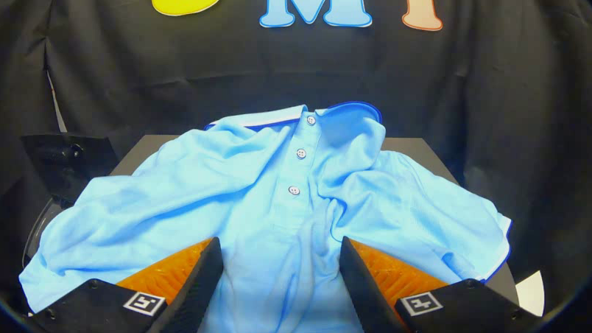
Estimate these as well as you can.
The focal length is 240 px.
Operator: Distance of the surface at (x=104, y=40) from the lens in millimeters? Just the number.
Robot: 539
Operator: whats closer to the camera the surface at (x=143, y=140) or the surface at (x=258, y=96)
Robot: surface at (x=143, y=140)
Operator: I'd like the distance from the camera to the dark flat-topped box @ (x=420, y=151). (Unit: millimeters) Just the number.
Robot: 266
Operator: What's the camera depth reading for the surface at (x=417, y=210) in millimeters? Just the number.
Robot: 158
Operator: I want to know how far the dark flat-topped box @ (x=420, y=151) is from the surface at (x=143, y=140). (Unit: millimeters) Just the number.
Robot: 359
